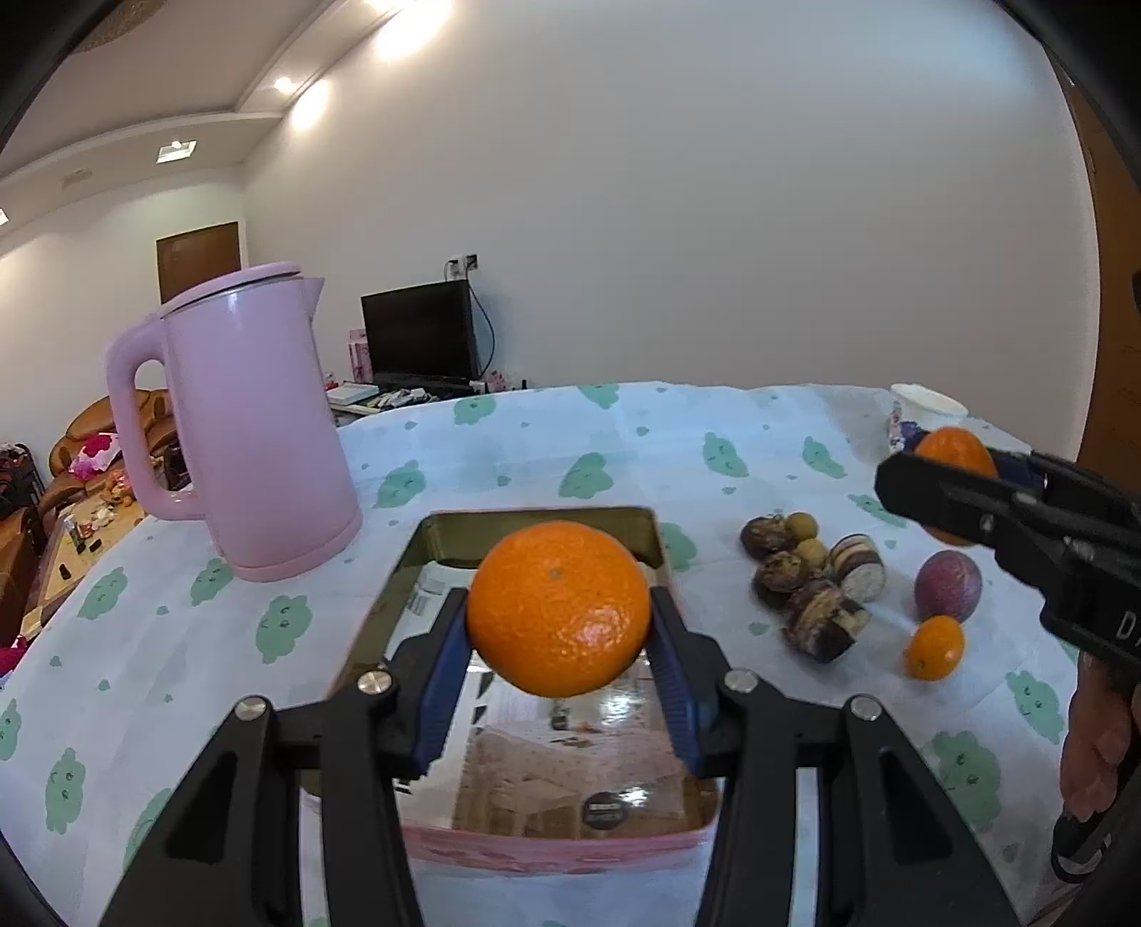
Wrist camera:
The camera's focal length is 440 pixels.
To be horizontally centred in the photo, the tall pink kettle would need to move right.
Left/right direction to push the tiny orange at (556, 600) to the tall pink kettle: left.
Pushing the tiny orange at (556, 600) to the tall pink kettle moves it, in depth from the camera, farther
